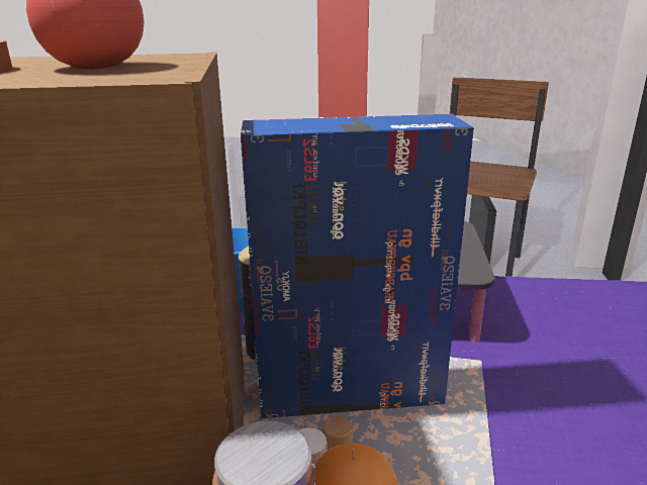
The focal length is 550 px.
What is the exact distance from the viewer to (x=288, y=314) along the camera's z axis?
509 mm

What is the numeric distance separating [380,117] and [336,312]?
0.602ft

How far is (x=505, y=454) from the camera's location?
0.514 m

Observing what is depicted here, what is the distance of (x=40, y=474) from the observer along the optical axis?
0.421 meters

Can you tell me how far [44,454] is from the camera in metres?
0.414

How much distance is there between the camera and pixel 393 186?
1.533 ft

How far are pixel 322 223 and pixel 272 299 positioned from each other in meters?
0.087

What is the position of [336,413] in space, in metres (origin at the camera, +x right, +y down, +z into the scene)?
(0.013, 0.176, 0.563)

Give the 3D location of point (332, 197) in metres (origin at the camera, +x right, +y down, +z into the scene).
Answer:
(0.007, -0.038, 0.466)

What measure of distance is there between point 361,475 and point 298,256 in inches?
7.32

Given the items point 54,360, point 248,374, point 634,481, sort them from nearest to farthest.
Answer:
point 54,360, point 634,481, point 248,374

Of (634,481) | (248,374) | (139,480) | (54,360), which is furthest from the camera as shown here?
(248,374)

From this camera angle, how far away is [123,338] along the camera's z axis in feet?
1.250

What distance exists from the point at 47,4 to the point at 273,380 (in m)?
0.367

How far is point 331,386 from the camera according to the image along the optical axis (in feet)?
1.800

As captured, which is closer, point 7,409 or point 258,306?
point 7,409

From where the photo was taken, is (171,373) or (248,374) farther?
(248,374)

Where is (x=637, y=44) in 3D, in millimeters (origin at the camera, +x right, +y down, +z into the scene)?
(1264, -796, 2204)

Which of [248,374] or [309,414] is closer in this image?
[309,414]

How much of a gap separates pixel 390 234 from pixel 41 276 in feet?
0.908

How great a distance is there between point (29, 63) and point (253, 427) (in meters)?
0.324

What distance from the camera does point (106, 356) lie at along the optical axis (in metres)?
0.385

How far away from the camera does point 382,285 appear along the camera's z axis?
1.661 ft
